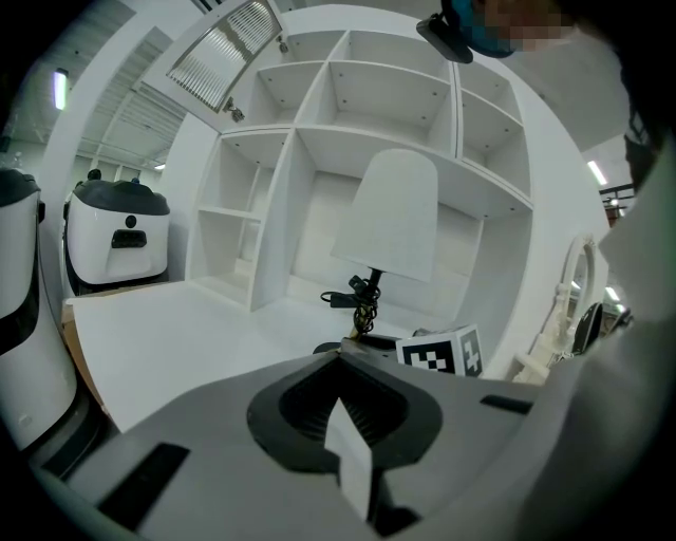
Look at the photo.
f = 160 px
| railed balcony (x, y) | can't see any railed balcony |
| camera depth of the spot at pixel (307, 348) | 0.323 m |
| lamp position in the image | (388, 217) |
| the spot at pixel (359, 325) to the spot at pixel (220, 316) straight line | 0.329 m |
